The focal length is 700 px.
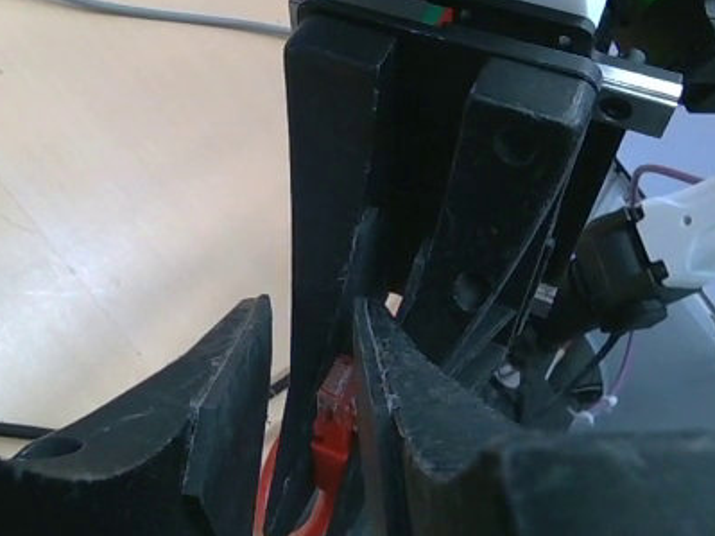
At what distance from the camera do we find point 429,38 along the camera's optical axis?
0.13 m

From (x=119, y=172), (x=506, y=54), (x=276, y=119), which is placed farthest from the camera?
(x=276, y=119)

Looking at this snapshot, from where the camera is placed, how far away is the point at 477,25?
13.4 cm

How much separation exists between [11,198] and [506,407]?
0.39 m

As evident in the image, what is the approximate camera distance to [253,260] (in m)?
0.46

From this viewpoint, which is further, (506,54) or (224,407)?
(506,54)

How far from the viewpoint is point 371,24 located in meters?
0.13

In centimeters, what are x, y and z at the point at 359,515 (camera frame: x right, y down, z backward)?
(0.0, 5.7, -16.5)

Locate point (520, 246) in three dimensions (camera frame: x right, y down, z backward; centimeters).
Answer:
(3.2, -0.4, -13.7)

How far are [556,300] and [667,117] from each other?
460mm

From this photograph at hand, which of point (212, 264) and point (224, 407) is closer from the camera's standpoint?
point (224, 407)

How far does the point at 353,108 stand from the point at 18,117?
331 millimetres

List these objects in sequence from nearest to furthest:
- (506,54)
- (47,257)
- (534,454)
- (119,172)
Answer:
(534,454)
(506,54)
(47,257)
(119,172)

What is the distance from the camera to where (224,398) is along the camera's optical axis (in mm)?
100

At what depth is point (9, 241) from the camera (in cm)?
36.4

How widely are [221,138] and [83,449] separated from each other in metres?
0.43

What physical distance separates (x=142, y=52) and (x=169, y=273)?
0.16 m

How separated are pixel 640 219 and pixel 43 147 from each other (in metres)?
0.41

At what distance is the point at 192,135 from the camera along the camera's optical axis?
1.547 ft

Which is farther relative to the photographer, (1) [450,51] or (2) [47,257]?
(2) [47,257]

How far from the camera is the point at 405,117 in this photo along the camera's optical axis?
0.14 metres

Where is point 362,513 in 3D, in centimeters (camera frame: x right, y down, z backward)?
(0.1, 5.7, -16.6)

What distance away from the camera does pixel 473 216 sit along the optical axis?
0.14 meters
